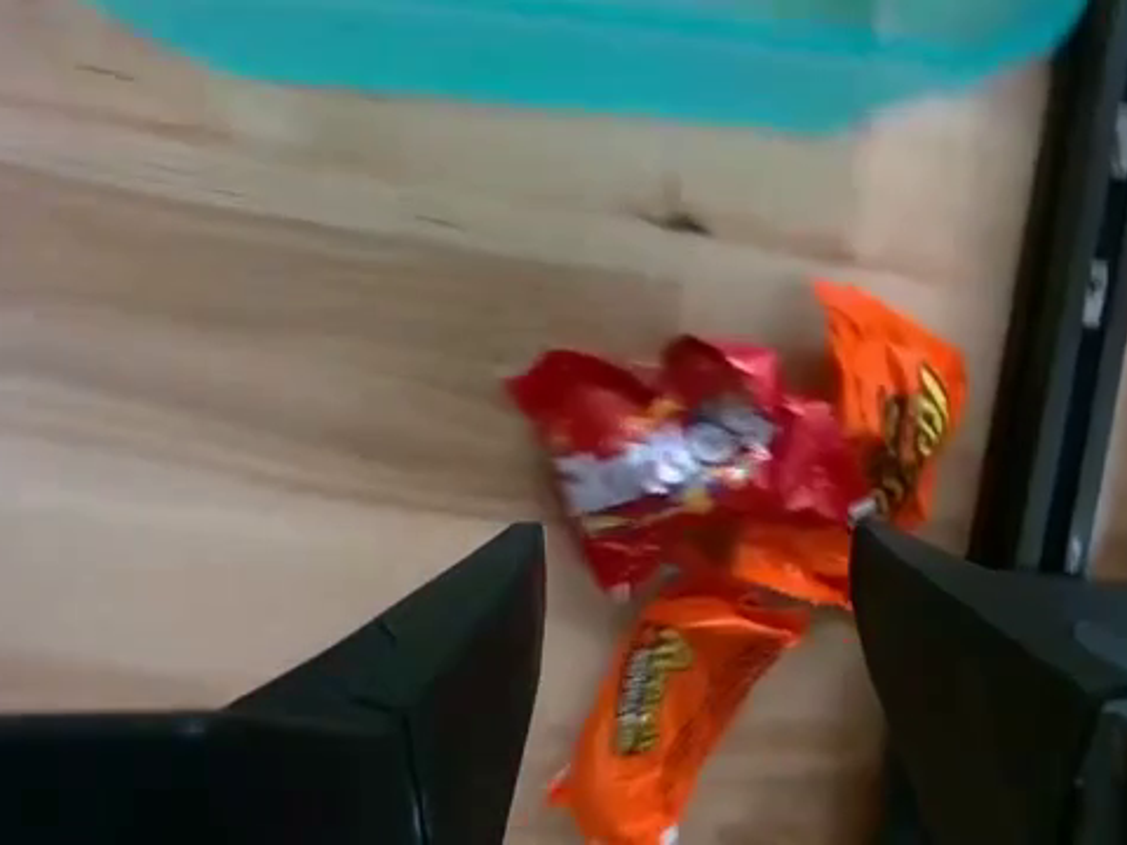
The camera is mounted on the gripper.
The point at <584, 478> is 1.7 centimetres above the table.
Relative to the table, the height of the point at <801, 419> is 2.8 centimetres.
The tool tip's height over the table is 8.5 centimetres.
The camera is 19.1 centimetres above the table.
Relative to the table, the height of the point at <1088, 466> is 1.8 centimetres.
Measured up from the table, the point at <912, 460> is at 2.4 centimetres.
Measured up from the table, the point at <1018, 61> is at 0.0 centimetres.
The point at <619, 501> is 2.0 centimetres above the table.
